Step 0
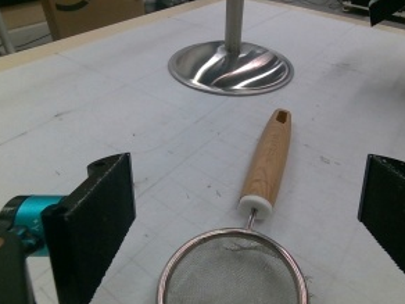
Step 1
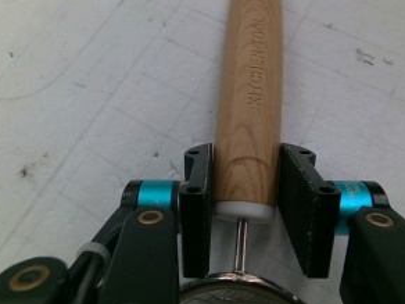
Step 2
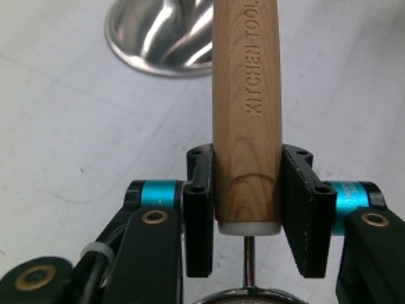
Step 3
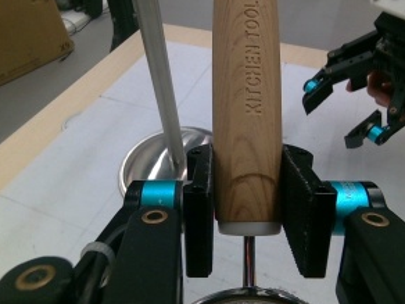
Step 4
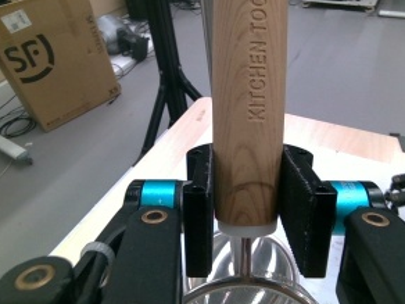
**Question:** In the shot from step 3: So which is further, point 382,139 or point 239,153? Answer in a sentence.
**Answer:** When point 382,139 and point 239,153 are compared by camera distance, the farther is point 382,139.

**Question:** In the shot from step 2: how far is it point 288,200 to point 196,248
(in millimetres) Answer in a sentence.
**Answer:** Measured point to point, point 288,200 and point 196,248 are 28 millimeters apart.

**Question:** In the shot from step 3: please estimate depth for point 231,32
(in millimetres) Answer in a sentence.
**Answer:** The camera sees point 231,32 at a depth of 93 millimeters.

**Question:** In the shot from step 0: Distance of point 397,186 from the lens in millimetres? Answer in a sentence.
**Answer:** Judging by eye, point 397,186 is 81 millimeters from the camera.

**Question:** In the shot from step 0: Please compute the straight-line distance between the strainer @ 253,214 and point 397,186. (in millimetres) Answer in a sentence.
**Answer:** The direct distance between the strainer @ 253,214 and point 397,186 works out to 104 millimeters.

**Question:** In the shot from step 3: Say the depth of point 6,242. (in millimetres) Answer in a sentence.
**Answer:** The camera is separated from point 6,242 by 323 millimeters.

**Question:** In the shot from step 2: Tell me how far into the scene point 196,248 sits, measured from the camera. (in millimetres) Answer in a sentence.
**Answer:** The scene depth at point 196,248 is 69 millimeters.

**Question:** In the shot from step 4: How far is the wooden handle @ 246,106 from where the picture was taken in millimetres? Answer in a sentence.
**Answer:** The wooden handle @ 246,106 is at a depth of 87 millimeters.

